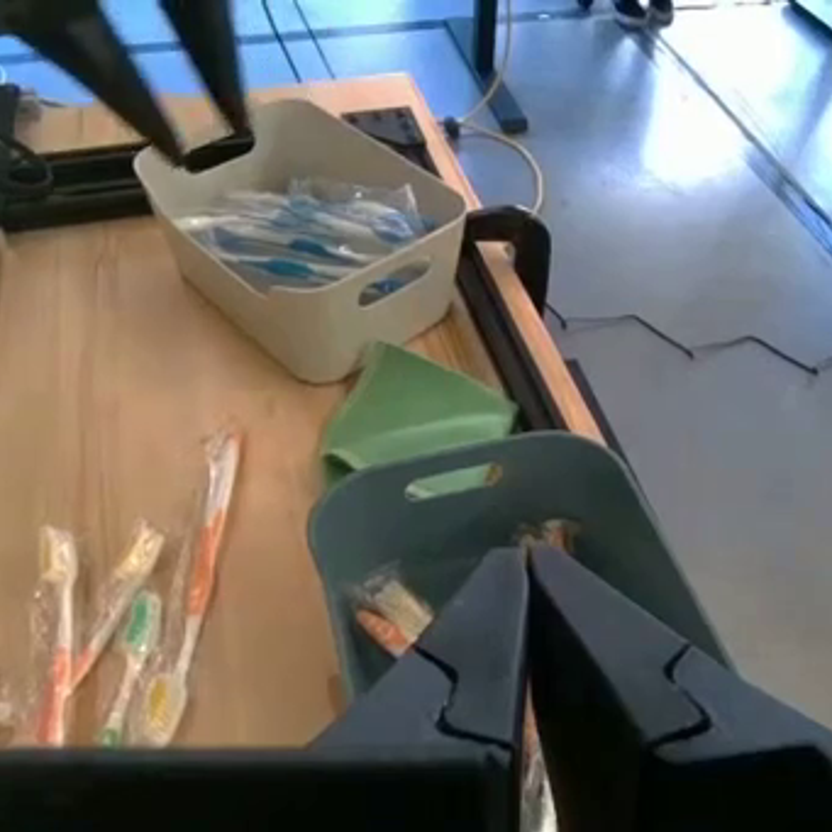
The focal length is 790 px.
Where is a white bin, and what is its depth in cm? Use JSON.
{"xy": [311, 328], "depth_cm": 45.2}
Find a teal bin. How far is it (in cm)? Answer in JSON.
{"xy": [403, 528], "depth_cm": 37.3}
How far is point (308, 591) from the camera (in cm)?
39.7
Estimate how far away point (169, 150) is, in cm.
29.4
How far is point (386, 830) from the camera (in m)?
0.035
